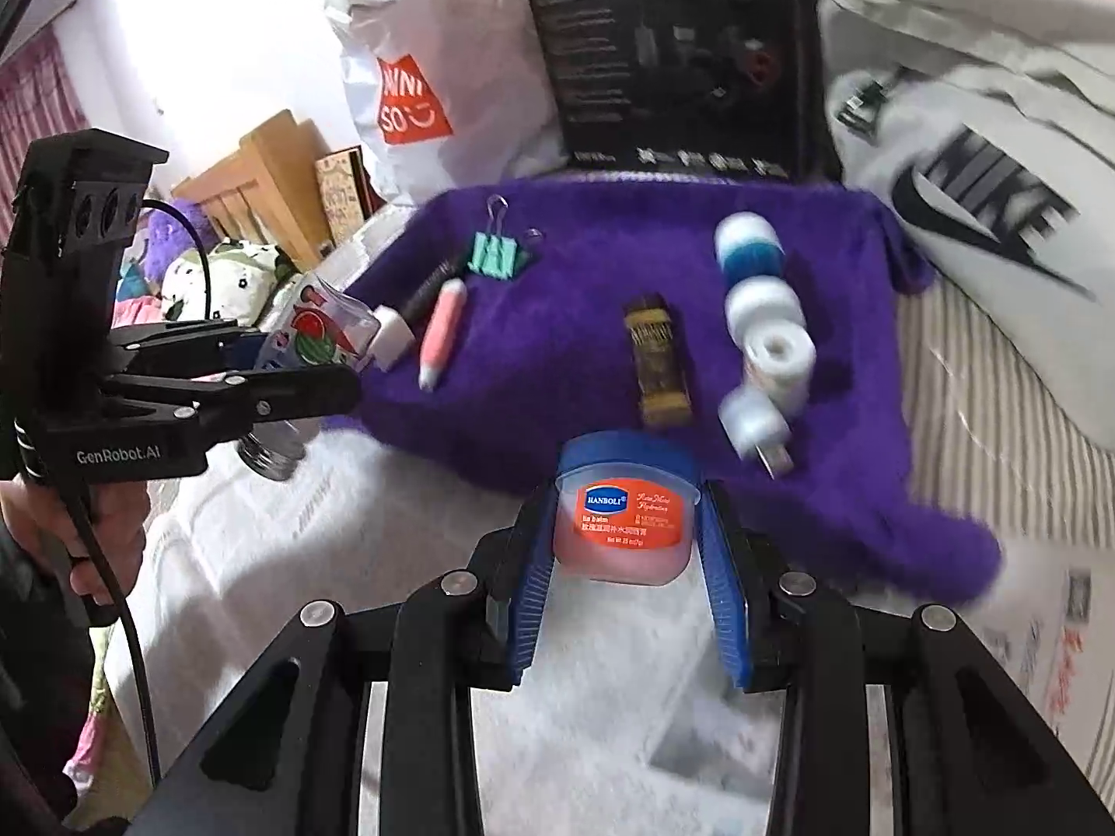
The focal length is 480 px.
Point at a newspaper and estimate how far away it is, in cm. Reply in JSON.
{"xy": [624, 742], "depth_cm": 13.0}
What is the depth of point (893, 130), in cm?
23.2
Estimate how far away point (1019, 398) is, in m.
0.184
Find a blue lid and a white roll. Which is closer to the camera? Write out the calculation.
Blue lid: pixel (602, 447), depth ≈ 11.5 cm
White roll: pixel (758, 300), depth ≈ 20.6 cm
Depths: 11.5 < 20.6
Closer to the camera: blue lid
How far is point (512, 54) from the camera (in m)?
0.328
